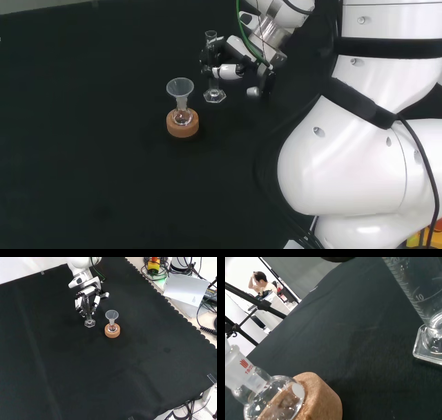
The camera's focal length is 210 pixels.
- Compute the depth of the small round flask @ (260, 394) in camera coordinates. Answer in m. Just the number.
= 0.148
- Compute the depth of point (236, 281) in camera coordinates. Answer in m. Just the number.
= 4.169
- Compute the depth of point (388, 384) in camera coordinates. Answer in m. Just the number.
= 0.158
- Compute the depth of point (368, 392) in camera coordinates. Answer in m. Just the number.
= 0.164
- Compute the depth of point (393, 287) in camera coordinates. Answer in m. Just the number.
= 0.299
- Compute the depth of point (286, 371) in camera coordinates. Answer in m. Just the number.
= 0.318
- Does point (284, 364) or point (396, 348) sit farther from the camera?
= point (284, 364)
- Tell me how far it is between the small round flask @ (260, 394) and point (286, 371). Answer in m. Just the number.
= 0.171
